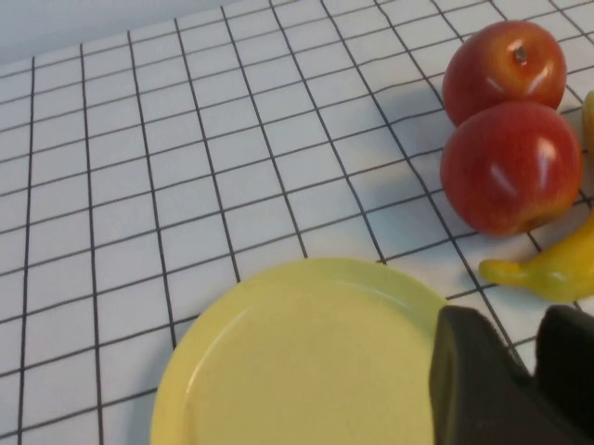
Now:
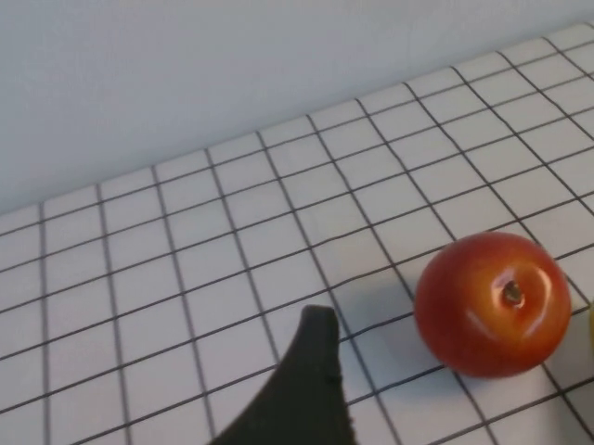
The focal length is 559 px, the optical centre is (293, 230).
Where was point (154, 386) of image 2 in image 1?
[231, 152]
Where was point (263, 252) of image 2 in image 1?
[315, 69]
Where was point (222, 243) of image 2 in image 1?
[282, 61]
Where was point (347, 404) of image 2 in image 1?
[382, 166]
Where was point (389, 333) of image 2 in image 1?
[419, 121]
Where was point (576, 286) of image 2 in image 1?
[571, 87]
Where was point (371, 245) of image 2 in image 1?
[408, 64]
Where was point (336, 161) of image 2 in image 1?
[379, 5]
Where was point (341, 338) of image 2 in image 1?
[379, 125]
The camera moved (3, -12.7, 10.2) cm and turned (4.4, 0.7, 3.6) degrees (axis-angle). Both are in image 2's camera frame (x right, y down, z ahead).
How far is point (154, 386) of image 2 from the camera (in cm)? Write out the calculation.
In image 1: (231, 152)
Lens distortion: small
With the camera's turn undone = (231, 152) rotated by (-4.4, -0.7, -3.6) degrees = (221, 199)
Disparity in y = 199 - 386 = -187 px
Pixels from centre = 199 - 230 = -31 px
Depth = (focal length · move down - pixels from centre · move ahead) / disparity = (559 · (-12.7) - (-31) · 10.2) / (-187) = (-7099.3 - (-316.2)) / (-187) = -6783.1 / (-187) = 36.3 cm
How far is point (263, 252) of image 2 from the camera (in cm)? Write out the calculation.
In image 1: (315, 69)
Lens distortion: small
With the camera's turn undone = (315, 69) rotated by (-4.4, -0.7, -3.6) degrees = (299, 114)
Disparity in y = 114 - 252 = -138 px
Pixels from centre = 114 - 230 = -116 px
Depth = (focal length · move down - pixels from centre · move ahead) / disparity = (559 · (-12.7) - (-116) · 10.2) / (-138) = (-7099.3 - (-1183.2)) / (-138) = -5916.1 / (-138) = 42.9 cm
